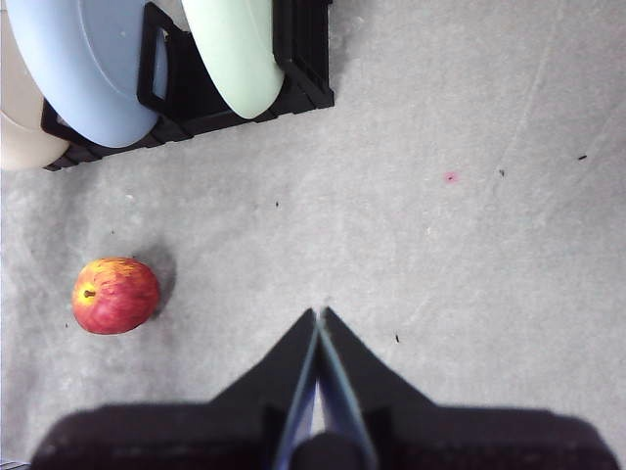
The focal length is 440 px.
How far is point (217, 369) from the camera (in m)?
0.413
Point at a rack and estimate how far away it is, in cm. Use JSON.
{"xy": [302, 60], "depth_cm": 35.3}
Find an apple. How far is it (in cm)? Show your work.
Location: (116, 295)
Endpoints: (116, 258), (116, 334)
Span in pixels = 334 - 258 = 76 px
Real span ≈ 7.2 cm
Depth = focal length * real span / span in pixels = 440 * 7.2 / 76 = 41.7 cm
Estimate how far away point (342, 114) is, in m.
0.397
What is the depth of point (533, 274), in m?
0.311
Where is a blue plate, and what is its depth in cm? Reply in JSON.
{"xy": [83, 70], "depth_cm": 34.8}
